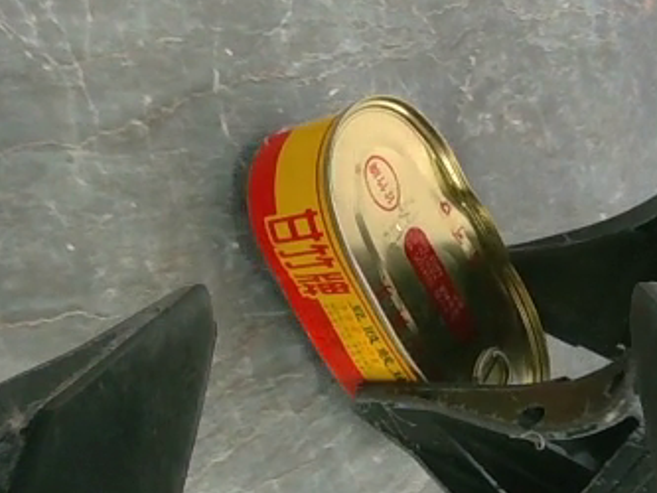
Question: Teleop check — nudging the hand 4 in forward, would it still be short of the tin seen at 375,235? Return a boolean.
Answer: False

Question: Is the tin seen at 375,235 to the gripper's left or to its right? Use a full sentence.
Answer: In this image, the tin seen at 375,235 sits on the gripper's left.

